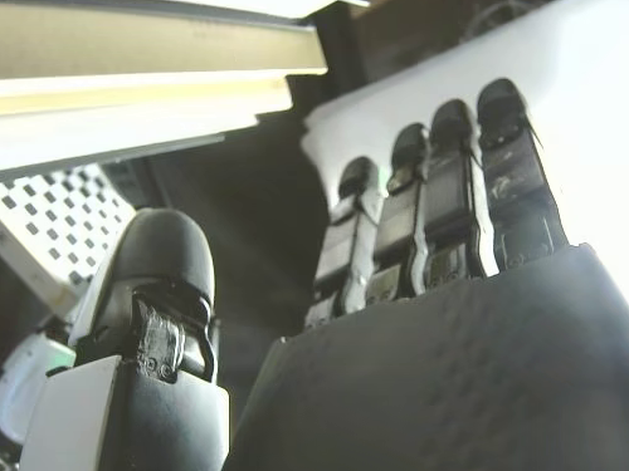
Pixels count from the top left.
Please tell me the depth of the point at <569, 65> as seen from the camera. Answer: 51.4 cm
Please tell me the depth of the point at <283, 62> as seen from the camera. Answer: 20.6 cm
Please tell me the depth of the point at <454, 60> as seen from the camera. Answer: 61.9 cm
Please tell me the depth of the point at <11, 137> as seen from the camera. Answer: 14.7 cm
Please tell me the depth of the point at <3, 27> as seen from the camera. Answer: 11.9 cm
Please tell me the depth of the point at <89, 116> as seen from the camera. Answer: 16.6 cm
